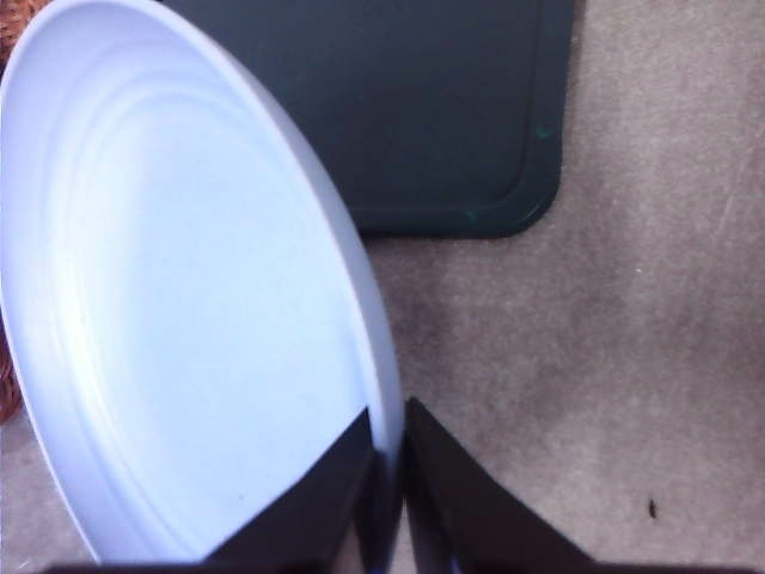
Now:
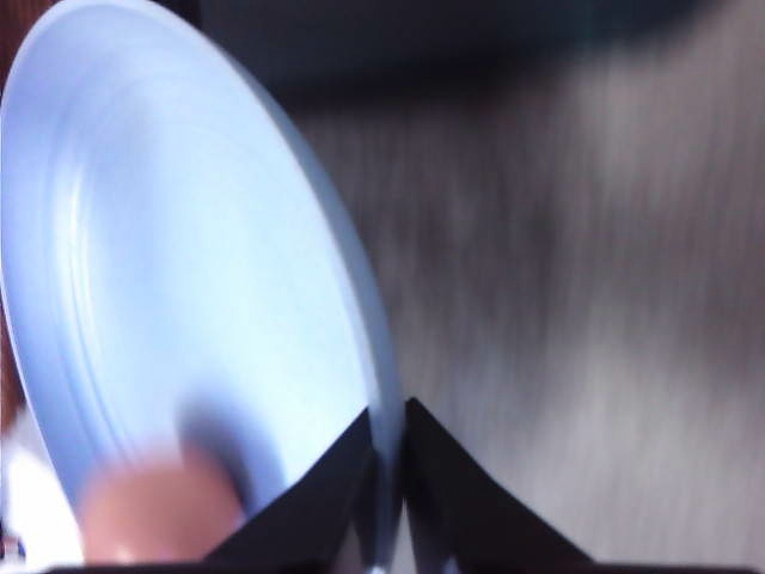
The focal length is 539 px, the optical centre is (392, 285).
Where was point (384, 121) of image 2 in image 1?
hidden
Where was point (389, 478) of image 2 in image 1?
on the gripper
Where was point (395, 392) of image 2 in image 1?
moved
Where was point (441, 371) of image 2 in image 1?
hidden
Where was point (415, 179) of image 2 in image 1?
hidden
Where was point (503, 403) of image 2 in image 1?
hidden
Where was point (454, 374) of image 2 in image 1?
hidden
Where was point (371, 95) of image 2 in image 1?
hidden
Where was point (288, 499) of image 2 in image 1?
on the gripper
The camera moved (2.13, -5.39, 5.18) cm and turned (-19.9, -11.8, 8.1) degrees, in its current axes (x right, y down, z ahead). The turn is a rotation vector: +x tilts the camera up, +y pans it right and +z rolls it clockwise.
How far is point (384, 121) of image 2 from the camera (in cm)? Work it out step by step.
In image 1: hidden, so can't triangulate
Depth by eye: about 17.9 cm
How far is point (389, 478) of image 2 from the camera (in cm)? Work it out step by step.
In image 1: it moves with the camera, so can't triangulate
Depth by eye: about 9.9 cm
